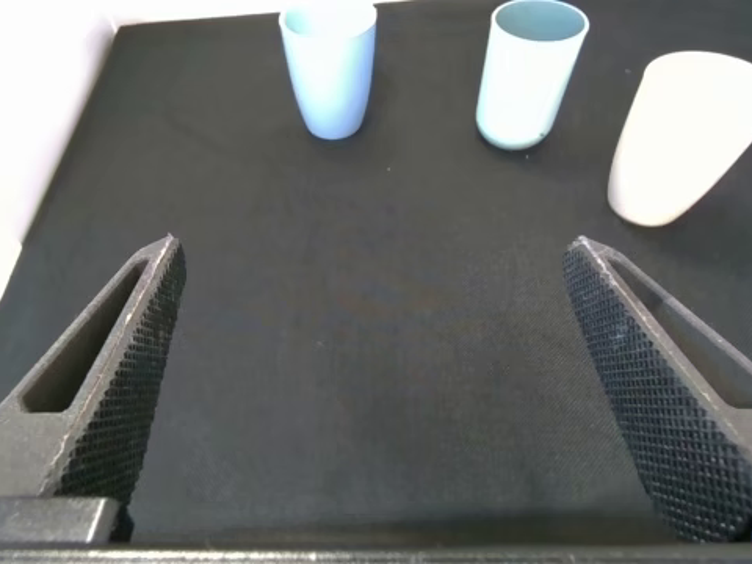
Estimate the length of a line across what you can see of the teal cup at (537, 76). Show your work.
Real size ≈ 6.7 cm
Opposite edges: (486, 58), (567, 88)
Apparent size = sqrt((567 - 486)^2 + (88 - 58)^2) = 86 px
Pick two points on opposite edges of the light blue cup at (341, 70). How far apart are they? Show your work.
Real size ≈ 7.1 cm
Opposite edges: (289, 70), (372, 70)
Apparent size = 372 - 289 = 83 px
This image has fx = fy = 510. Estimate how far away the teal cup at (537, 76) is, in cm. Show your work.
Distance = focal length * real size / apparent size = 510 * 6.7 / 86 = 39.7 cm
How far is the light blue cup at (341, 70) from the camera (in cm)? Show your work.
Distance = focal length * real size / apparent size = 510 * 7.1 / 83 = 43.6 cm
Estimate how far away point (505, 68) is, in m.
0.391
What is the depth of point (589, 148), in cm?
43.9
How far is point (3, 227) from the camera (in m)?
0.427
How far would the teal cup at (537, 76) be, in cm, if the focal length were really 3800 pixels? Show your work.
Distance = focal length * real size / apparent size = 3800 * 6.7 / 86 = 296.0 cm
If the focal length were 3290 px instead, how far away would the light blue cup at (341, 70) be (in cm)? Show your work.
Distance = focal length * real size / apparent size = 3290 * 7.1 / 83 = 281.4 cm
